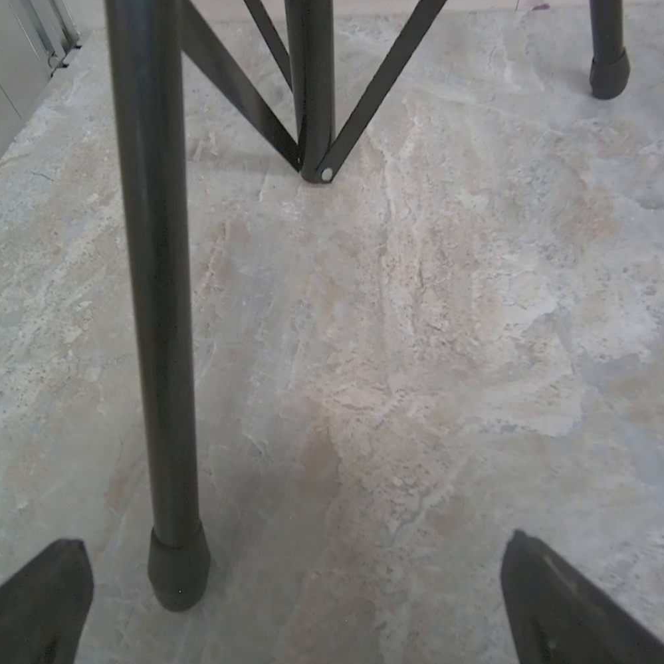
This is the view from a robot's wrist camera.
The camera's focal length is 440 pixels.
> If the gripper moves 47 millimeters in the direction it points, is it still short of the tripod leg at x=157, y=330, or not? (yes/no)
no
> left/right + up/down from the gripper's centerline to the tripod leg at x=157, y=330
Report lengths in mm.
31 to the left, 39 up
